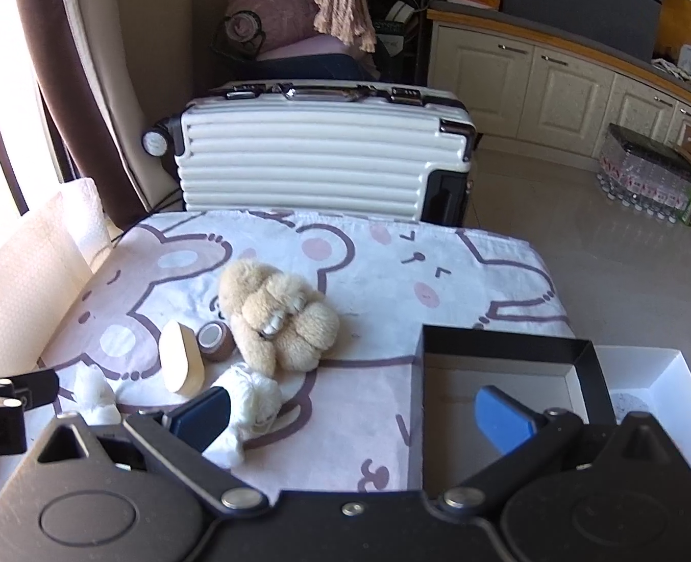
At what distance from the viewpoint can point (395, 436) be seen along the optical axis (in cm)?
34.4

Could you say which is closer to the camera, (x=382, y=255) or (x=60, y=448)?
(x=60, y=448)

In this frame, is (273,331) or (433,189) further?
(433,189)

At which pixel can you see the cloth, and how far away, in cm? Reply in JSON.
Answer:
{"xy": [373, 268], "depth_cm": 52.7}

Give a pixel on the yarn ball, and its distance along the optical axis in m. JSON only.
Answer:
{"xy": [252, 400], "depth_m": 0.325}

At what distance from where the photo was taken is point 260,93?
0.573m

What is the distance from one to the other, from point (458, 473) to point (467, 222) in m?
0.748

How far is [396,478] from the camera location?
311mm

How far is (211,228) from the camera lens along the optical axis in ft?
1.934

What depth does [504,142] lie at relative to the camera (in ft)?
4.199

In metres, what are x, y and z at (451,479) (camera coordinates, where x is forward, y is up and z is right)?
(0.304, -0.180, 0.096)

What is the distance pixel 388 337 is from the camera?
43.7 centimetres

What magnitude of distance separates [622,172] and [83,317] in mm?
1519

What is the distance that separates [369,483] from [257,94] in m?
0.580

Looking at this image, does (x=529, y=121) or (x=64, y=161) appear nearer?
(x=64, y=161)

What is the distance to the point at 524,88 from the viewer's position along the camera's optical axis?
1126 millimetres

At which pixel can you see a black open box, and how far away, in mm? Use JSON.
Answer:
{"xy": [502, 374], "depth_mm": 392}

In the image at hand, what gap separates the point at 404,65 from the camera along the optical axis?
116.3 centimetres

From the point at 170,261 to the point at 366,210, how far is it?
0.319m

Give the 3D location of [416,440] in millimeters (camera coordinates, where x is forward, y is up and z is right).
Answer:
(297, -134, 60)
